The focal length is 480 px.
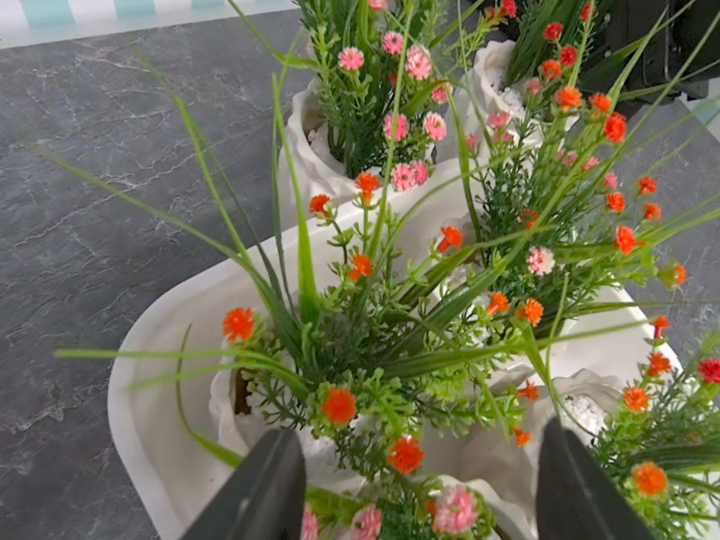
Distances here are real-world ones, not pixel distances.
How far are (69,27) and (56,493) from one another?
327 mm

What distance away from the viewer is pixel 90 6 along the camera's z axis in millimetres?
408

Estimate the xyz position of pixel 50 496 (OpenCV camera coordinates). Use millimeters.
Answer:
(-146, 102, 241)

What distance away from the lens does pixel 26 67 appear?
15.64 inches

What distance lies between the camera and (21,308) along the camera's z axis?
0.977 feet

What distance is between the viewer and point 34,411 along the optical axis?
265 mm

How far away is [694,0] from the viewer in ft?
0.919

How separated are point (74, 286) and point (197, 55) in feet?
0.705

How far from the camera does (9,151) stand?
36.6 centimetres

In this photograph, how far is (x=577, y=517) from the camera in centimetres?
6.9

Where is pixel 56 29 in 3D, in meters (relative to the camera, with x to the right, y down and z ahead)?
(-0.224, -0.167, 0.404)

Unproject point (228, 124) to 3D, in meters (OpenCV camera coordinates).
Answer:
(-0.101, -0.106, 0.406)

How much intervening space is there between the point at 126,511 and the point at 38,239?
6.93 inches

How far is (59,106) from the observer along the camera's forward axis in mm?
386

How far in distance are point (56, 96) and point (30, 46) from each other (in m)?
0.045

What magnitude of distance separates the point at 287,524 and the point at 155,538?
0.195 m

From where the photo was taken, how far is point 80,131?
0.382 meters
